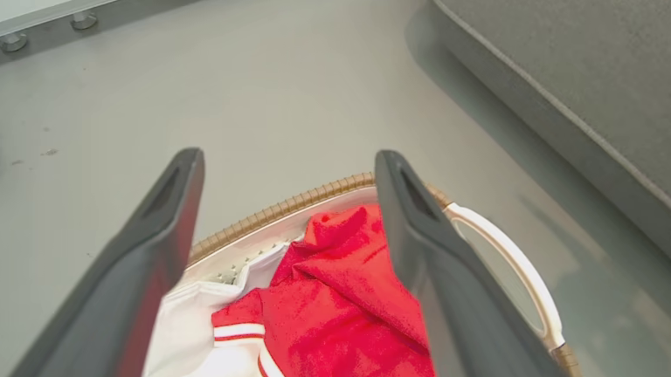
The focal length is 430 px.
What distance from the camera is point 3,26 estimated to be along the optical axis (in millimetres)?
469

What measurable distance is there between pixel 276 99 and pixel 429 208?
49.9 centimetres

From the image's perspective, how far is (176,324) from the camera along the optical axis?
0.316 metres

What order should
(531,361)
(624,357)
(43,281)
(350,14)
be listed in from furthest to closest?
(350,14)
(624,357)
(43,281)
(531,361)

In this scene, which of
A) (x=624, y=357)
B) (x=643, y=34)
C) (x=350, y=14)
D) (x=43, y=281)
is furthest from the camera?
(x=350, y=14)

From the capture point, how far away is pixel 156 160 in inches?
19.46

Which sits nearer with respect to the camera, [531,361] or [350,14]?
[531,361]

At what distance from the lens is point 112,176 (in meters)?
0.477

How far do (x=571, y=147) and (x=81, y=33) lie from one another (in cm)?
66.9

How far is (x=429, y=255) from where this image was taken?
3.18 inches

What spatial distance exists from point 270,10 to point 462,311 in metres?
0.658

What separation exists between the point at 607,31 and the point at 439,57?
0.892ft

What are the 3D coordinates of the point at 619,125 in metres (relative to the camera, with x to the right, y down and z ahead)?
(0.264, -0.060, 0.420)

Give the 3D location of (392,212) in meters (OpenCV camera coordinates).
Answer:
(0.012, 0.005, 0.095)

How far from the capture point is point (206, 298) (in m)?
0.332

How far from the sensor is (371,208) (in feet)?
1.147

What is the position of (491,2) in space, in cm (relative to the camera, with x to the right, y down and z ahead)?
(16.9, -20.2, 45.9)

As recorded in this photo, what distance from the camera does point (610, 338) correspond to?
1.556 ft

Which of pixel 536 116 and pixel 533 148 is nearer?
pixel 536 116

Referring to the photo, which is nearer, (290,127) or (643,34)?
(643,34)

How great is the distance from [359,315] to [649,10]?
0.333 m

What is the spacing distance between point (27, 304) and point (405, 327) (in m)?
0.370

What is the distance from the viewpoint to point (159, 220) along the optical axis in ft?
0.251
